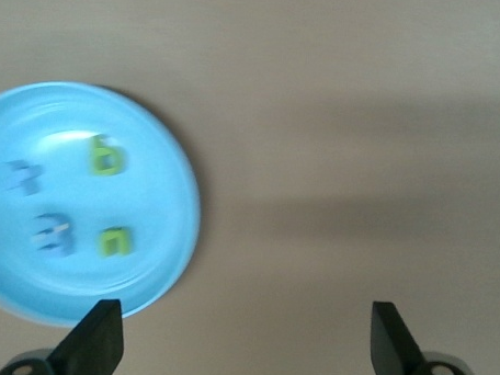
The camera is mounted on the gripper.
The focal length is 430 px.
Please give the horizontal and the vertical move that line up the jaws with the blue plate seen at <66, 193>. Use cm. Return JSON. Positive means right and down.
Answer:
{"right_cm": -16.1, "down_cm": -2.2}
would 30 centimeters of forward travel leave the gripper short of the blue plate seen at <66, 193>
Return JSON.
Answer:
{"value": false}
